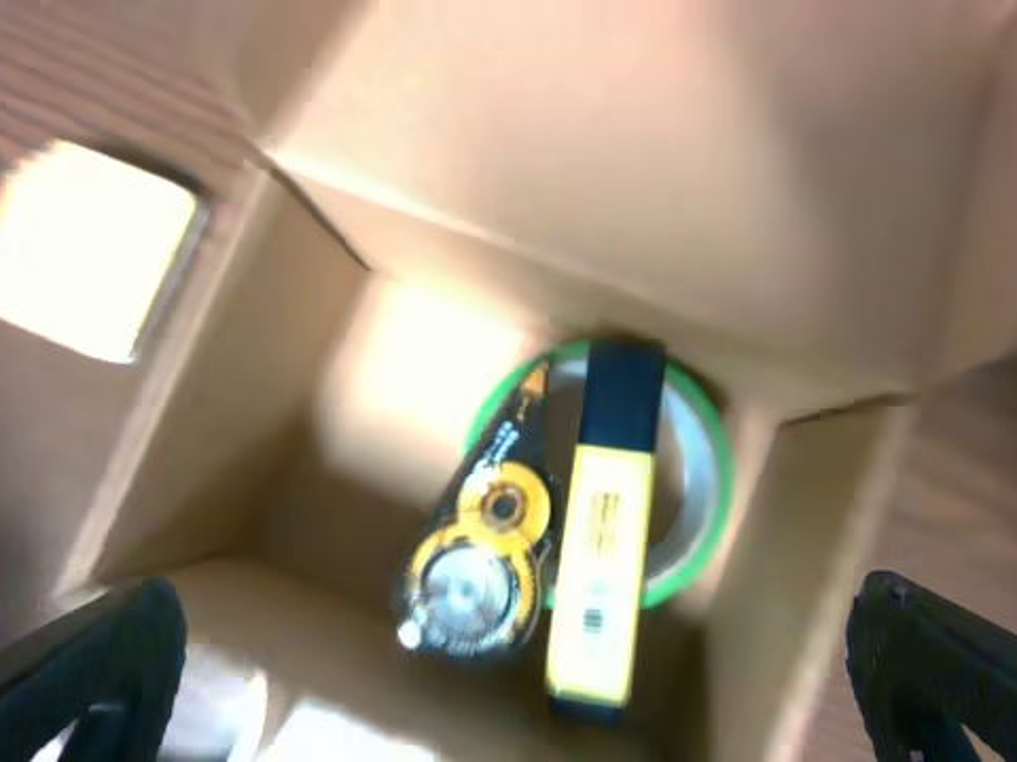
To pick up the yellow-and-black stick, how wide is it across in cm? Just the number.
2.6
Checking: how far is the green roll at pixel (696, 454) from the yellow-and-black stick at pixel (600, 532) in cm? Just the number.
4.3
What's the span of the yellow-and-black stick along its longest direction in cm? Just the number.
11.5
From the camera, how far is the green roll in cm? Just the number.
22.9
